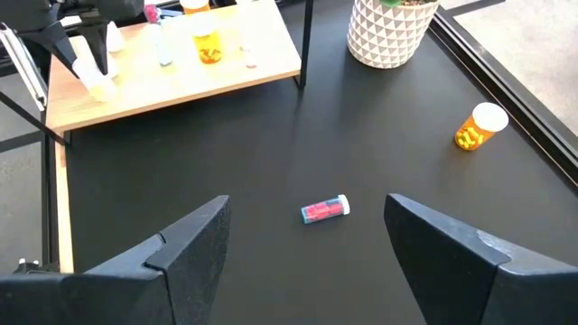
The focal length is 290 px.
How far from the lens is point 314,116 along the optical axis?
1.613 ft

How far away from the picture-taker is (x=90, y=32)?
14.41 inches

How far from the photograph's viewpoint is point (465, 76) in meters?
0.531

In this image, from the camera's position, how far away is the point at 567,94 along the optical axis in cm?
149.9

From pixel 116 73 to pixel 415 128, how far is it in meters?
0.495

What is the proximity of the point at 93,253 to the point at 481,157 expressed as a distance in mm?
580

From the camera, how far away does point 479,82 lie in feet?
1.713

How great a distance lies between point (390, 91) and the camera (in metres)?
0.515

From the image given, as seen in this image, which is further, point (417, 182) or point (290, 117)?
point (290, 117)

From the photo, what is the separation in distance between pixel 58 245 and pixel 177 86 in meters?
0.278

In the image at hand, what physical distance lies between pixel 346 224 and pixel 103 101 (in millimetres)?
408

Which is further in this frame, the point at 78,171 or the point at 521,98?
the point at 521,98

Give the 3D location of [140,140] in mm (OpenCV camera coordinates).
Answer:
(-236, -33, 470)

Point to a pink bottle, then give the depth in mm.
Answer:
(324, 208), 397 mm

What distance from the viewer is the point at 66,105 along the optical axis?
1.461 feet

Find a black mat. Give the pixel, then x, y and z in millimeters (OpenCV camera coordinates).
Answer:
(272, 153), at (-23, -11, 457)

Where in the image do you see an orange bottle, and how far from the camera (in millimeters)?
(478, 125), 410 millimeters

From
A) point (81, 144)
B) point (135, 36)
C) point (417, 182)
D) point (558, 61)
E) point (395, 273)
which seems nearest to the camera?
point (395, 273)

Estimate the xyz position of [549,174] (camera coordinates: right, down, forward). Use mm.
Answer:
(397, 21, 438)

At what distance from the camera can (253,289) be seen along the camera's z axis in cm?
36.6
